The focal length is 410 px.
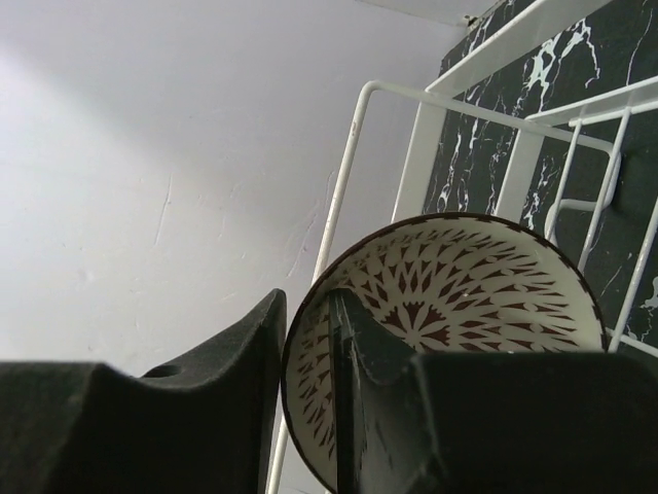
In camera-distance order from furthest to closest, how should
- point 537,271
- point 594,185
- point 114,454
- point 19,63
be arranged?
point 19,63 → point 594,185 → point 537,271 → point 114,454

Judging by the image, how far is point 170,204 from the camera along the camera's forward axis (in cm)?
54.5

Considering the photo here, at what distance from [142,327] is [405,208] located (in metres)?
0.50

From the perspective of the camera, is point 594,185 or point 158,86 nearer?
point 594,185

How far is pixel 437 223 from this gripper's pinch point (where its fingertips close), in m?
0.06

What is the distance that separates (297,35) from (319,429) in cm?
50.3

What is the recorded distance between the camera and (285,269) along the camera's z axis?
574mm

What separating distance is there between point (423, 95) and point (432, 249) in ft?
0.24

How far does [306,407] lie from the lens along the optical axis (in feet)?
0.47

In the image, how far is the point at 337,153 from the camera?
546 mm

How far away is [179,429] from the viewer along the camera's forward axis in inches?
1.94

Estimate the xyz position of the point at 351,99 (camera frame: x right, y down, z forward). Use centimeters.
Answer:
(2.8, -20.0, 53.4)

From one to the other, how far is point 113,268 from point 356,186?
0.35 m

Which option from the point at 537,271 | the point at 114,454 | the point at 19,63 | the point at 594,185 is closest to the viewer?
the point at 114,454

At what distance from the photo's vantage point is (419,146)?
197 mm

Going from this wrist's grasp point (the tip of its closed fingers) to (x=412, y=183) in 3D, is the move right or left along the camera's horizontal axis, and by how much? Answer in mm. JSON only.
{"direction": "right", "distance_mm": 49}

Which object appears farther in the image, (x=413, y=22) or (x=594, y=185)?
(x=413, y=22)

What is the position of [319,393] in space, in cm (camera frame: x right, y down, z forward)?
(-0.4, 5.2, 14.6)

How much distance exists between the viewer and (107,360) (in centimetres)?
58.2

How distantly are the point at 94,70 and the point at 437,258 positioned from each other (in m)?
0.53

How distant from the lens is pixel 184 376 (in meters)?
0.07

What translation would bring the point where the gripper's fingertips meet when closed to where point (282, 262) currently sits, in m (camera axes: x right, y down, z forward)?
(-0.059, 0.000, 0.423)

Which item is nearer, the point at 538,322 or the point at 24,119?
the point at 538,322

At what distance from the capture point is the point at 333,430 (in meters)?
0.15

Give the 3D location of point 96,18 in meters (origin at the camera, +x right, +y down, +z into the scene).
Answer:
(-0.288, -0.287, 0.493)

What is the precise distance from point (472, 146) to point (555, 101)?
4.58 inches

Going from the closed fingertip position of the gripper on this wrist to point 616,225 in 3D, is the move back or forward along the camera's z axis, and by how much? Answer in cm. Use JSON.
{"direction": "forward", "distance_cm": 5.2}
